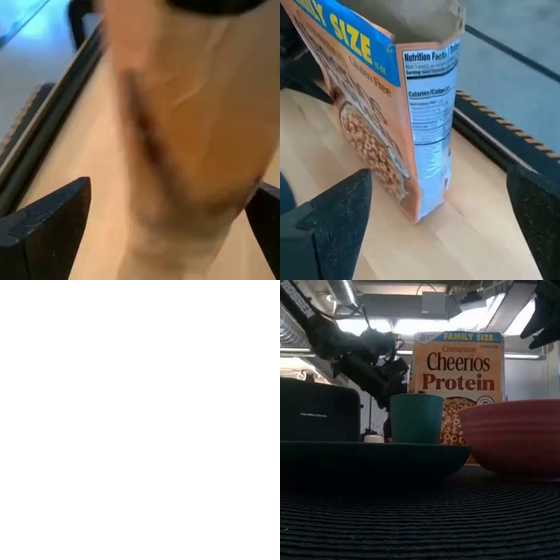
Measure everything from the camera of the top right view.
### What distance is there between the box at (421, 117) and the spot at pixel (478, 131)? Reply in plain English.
Best guess: 28.6 centimeters.

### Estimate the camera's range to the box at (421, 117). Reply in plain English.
It's roughly 16.1 centimeters from the lens.

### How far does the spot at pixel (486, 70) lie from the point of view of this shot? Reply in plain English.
That's 179.3 centimeters.

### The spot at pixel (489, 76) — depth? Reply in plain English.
175.6 centimeters, roughly.

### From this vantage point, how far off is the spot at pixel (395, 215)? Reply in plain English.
I'd estimate 37.2 centimeters.

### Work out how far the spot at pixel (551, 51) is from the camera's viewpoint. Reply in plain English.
Roughly 188.3 centimeters.

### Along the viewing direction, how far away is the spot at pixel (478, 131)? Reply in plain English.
Maybe 43.1 centimeters.

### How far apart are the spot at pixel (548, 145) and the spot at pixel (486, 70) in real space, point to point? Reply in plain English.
It comes to 68.2 centimeters.

